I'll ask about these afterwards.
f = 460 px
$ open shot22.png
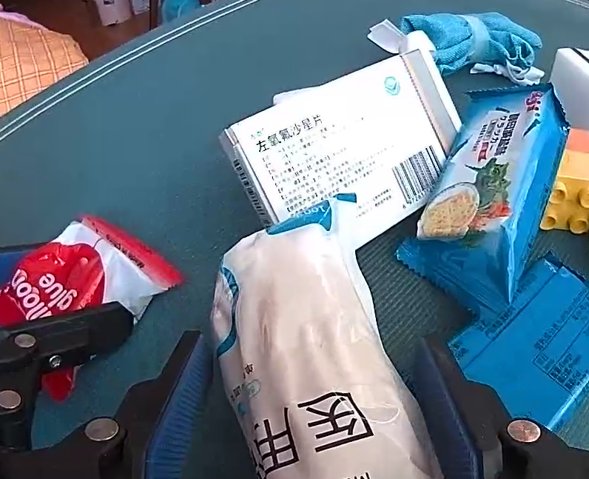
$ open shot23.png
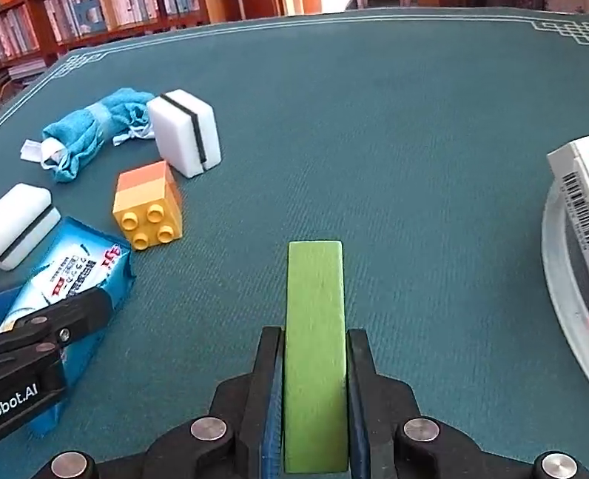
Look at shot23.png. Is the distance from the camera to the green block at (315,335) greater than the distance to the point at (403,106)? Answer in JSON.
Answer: {"estimate": false}
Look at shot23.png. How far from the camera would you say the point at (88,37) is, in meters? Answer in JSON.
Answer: {"estimate_m": 1.508}
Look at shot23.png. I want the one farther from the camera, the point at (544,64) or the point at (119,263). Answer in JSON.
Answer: {"estimate": "point at (544,64)"}
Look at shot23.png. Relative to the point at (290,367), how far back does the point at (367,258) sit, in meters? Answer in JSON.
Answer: {"estimate_m": 0.121}
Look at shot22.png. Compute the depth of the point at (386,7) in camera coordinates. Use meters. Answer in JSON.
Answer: {"estimate_m": 0.376}
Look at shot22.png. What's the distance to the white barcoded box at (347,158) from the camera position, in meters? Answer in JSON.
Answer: {"estimate_m": 0.175}
